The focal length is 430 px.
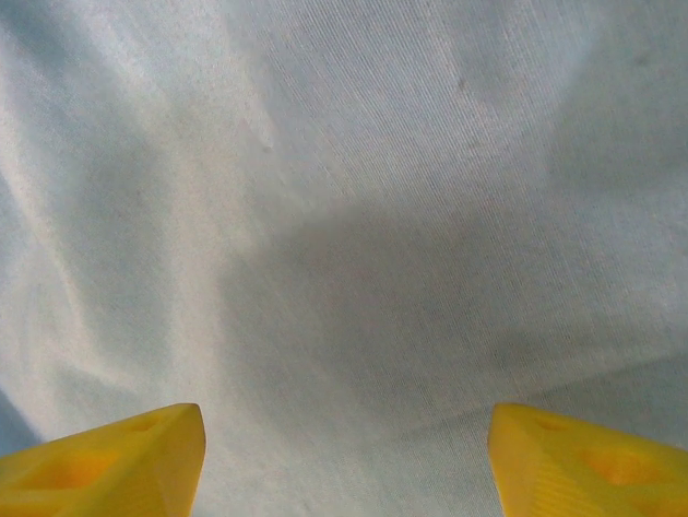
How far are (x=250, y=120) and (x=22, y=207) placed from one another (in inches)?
3.69

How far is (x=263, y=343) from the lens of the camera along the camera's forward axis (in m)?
0.123

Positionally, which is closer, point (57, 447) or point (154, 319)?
point (57, 447)

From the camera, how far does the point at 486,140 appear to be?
0.087m

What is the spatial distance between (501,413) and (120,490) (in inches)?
2.74

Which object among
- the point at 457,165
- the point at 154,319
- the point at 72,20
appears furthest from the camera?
the point at 154,319

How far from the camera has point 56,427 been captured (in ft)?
0.574

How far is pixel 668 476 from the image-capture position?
0.206 feet

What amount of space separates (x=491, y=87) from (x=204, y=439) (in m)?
0.096

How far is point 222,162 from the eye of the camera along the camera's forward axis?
0.110 m

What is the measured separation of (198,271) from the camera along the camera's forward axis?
0.123 m

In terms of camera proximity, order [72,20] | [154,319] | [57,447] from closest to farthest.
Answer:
[57,447] < [72,20] < [154,319]

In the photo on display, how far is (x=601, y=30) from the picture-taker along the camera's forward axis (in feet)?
0.246

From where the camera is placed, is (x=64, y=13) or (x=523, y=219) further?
(x=64, y=13)

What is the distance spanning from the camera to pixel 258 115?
4.02 inches

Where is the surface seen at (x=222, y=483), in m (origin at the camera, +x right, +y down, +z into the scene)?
(-0.043, 0.079, 0.148)

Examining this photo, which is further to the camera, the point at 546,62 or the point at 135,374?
the point at 135,374

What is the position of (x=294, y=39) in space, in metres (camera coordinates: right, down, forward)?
(-0.011, -0.048, 0.094)

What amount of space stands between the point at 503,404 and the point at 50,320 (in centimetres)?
15.5

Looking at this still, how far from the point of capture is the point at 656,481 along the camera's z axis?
0.211 feet

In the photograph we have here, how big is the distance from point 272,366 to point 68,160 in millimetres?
87

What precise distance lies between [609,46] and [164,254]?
0.117 meters

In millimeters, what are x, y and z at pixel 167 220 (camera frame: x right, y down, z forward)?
(-50, -11, 121)
